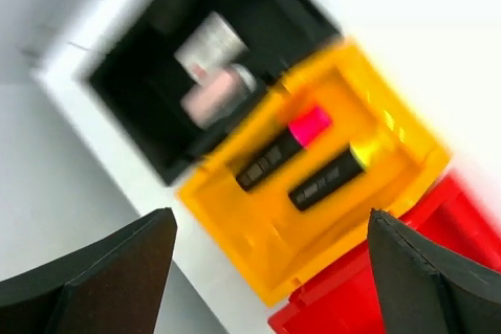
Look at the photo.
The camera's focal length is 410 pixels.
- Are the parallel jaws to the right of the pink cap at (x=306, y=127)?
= No
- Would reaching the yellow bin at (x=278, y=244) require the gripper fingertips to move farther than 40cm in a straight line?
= No
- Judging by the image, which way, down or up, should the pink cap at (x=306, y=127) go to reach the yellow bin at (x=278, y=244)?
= down
